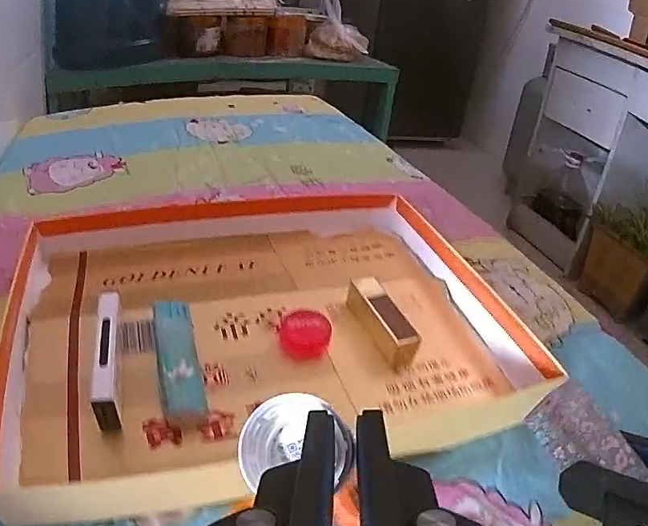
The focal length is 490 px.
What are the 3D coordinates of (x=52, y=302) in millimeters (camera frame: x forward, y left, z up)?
(292, 181, -23)

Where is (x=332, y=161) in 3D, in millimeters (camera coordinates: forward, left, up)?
(566, -9, 119)

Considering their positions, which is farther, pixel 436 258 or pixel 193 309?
pixel 436 258

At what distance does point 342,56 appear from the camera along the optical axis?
1.118m

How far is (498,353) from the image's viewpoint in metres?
0.302

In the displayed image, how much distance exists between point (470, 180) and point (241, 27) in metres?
1.334

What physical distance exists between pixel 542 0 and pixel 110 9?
1.913 meters

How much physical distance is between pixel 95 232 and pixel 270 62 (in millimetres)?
814

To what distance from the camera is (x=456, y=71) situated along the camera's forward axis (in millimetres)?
2200

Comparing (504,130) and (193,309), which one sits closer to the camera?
(193,309)

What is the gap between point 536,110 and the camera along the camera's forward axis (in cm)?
168.2

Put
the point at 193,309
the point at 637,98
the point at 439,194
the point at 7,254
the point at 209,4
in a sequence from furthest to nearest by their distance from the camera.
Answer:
1. the point at 637,98
2. the point at 209,4
3. the point at 439,194
4. the point at 7,254
5. the point at 193,309

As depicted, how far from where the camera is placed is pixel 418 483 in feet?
0.288

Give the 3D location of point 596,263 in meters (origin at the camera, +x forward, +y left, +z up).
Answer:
(1.309, -0.810, 0.011)

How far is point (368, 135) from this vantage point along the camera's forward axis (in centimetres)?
67.7

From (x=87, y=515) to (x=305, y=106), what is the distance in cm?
70.5

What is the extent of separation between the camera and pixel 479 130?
2.421 m

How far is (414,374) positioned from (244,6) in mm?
1008

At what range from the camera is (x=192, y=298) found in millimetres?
314

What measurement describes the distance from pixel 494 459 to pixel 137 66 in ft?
3.316

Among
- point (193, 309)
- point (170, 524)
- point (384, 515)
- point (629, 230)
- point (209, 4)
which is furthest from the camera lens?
point (629, 230)

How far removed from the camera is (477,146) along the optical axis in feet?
8.053

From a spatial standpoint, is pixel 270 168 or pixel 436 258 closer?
pixel 436 258
